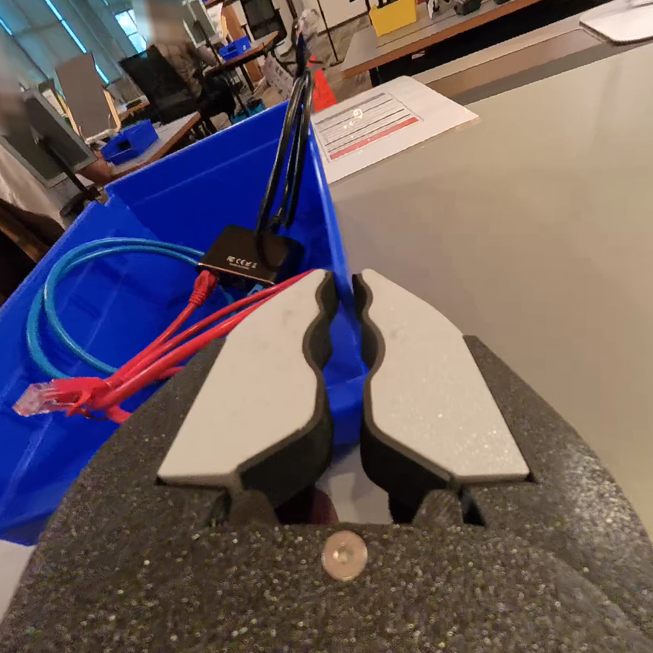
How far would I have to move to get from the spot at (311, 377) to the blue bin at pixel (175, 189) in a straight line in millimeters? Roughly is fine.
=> Straight line: 341 millimetres.
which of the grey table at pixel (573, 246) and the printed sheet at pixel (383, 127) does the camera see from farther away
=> The printed sheet.
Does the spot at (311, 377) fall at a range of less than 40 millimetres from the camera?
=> No
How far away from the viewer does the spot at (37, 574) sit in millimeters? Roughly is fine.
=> Close to 56 millimetres.
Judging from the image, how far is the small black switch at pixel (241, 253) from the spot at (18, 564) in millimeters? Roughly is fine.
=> They're about 235 millimetres apart.
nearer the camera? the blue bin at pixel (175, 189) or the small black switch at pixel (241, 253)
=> The small black switch is in front.
